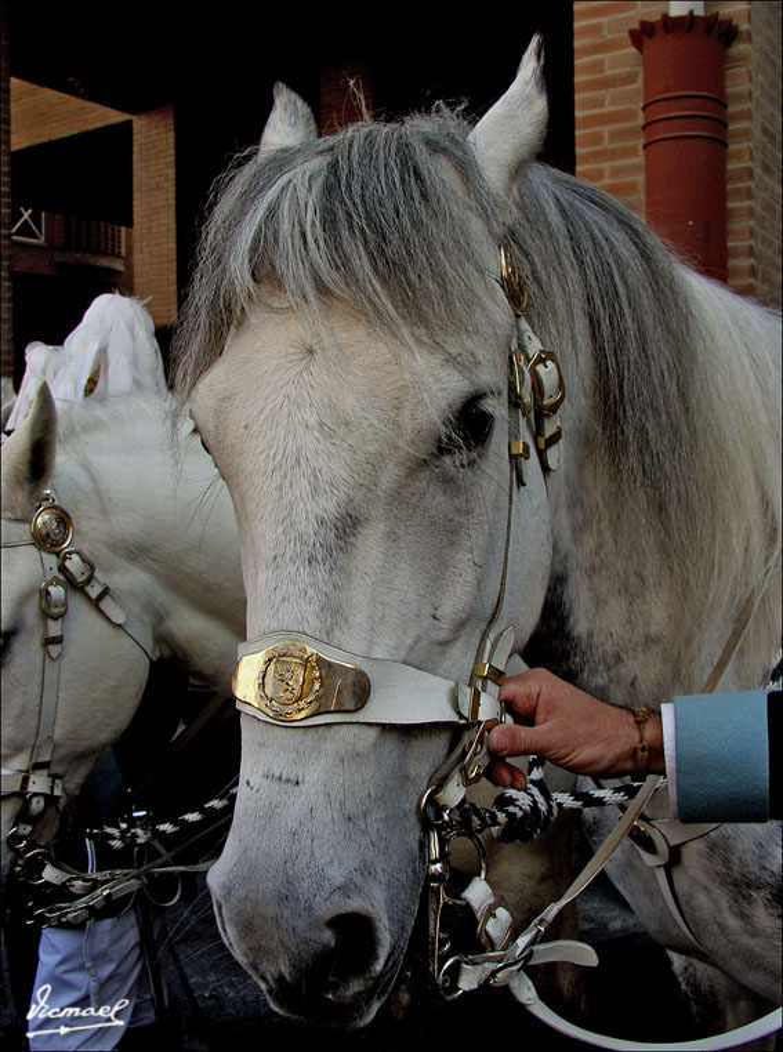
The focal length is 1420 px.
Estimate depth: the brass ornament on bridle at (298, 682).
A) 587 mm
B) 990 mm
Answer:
B
